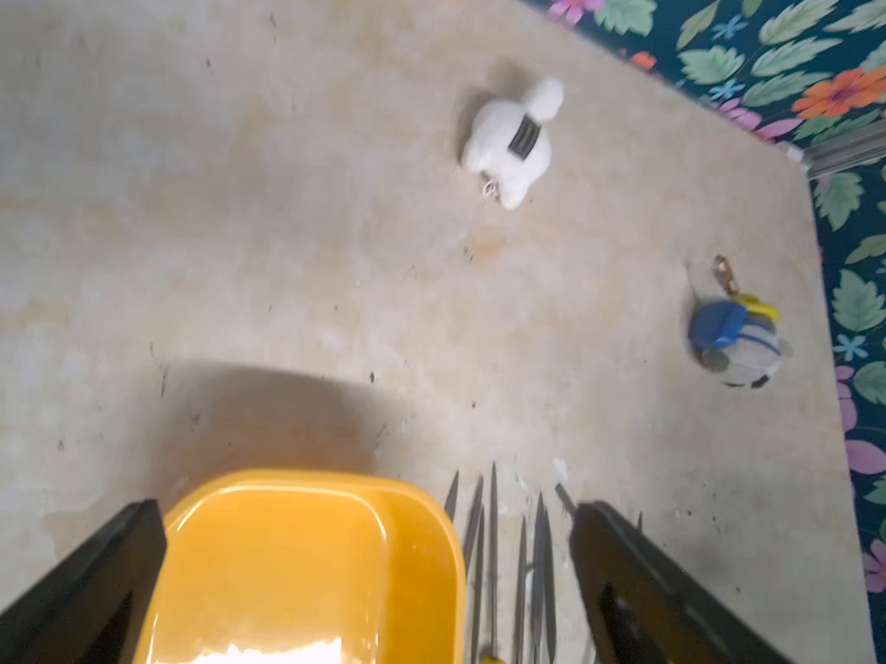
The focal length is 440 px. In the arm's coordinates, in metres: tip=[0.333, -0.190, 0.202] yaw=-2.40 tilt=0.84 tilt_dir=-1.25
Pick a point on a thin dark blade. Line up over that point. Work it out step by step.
Thin dark blade: at (521, 562)
Spot straight below the gripper: (247, 449)
Offset right in the picture ≈ 0.202 m
Offset up in the picture ≈ -0.081 m
Picture right, in the arm's axes = (cos(yaw), sin(yaw)) = (cos(-2.40), sin(-2.40)) = (-0.737, -0.675)
Picture up, in the arm's axes = (-sin(yaw), cos(yaw)) = (0.675, -0.737)
Move = offset right * picture right + offset up * picture up = 0.202 * (-0.737, -0.675) + (-0.081) * (0.675, -0.737) = (-0.204, -0.077) m
New position = tip + move = (0.333, -0.190) + (-0.204, -0.077) = (0.129, -0.267) m
Distance to move = sqrt((-0.204)^2 + (-0.077)^2) = 0.218 m
Already lined up (within 0.02 m)? 0.218 >= 0.02, so no
